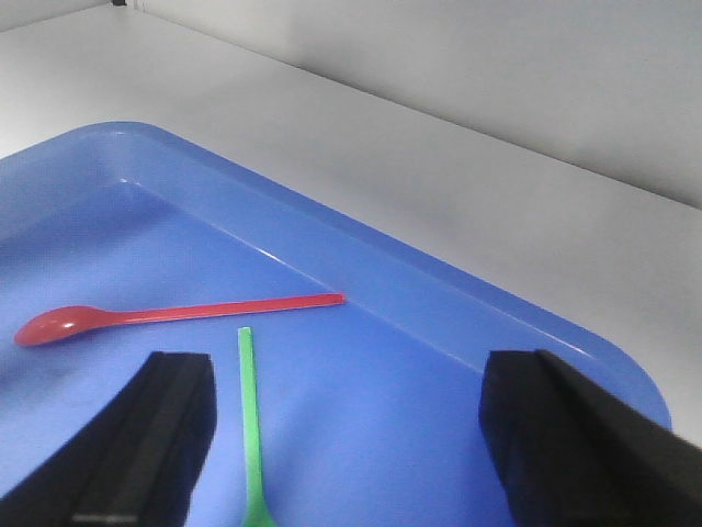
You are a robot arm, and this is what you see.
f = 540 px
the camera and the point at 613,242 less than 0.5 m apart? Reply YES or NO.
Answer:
YES
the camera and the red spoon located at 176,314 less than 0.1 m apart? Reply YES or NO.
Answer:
NO
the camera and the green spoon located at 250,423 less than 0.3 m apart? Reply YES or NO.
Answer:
YES
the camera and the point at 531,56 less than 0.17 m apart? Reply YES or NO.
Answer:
NO
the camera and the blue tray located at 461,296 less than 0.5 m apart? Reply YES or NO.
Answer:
YES
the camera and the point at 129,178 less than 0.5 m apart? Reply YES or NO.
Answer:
YES
